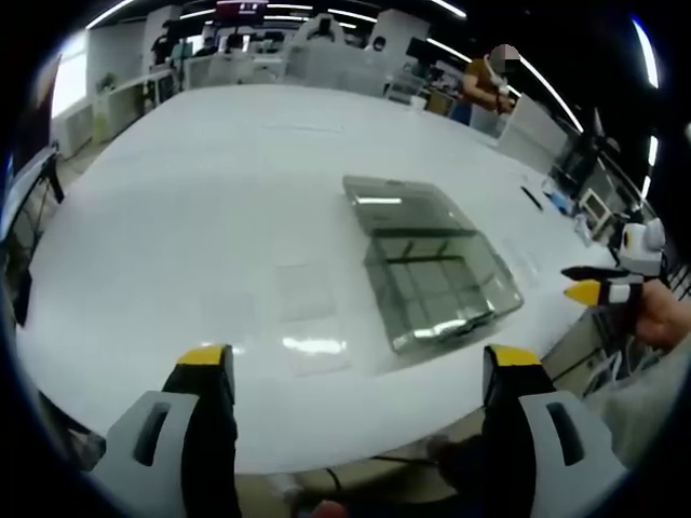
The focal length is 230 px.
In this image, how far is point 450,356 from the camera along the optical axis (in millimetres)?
200

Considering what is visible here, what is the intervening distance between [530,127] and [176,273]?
1.477 meters

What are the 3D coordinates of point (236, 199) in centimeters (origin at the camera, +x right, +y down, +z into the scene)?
(-15.9, -6.8, 27.4)

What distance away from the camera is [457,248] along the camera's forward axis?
0.939 ft

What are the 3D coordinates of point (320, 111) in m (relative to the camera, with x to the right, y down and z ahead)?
(-0.107, -0.414, 0.592)

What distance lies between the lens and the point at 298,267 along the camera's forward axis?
9.08 inches

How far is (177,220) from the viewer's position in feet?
0.738

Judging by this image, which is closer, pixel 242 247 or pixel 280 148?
pixel 242 247

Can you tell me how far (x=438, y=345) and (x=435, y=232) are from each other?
12.6cm

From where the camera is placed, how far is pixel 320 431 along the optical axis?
0.134m

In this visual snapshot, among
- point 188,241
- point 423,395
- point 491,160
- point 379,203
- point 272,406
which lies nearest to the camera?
point 272,406

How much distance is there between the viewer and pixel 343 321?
204 millimetres

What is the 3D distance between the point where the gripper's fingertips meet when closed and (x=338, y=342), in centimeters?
7.3

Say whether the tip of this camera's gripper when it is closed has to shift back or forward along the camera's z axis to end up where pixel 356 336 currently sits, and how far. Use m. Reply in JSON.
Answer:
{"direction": "forward", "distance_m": 0.073}

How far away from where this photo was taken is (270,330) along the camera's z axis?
180 mm

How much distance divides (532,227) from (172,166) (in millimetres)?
802

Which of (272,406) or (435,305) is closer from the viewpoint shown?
(272,406)

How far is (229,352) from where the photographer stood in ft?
0.298

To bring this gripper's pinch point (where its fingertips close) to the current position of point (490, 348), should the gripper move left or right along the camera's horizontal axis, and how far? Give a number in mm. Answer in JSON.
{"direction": "right", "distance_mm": 69}

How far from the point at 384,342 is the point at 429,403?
2.89 inches

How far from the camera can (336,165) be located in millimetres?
381

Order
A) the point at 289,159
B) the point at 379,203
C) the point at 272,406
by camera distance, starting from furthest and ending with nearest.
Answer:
the point at 289,159, the point at 379,203, the point at 272,406

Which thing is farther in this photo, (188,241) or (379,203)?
(379,203)

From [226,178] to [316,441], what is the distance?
1.143 feet

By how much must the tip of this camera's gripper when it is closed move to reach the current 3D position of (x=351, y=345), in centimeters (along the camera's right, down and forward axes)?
(-0.1, 3.4, 6.5)

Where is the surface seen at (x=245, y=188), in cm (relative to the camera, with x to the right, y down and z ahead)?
(-15.6, -8.8, 29.1)

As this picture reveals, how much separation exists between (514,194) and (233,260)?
721mm
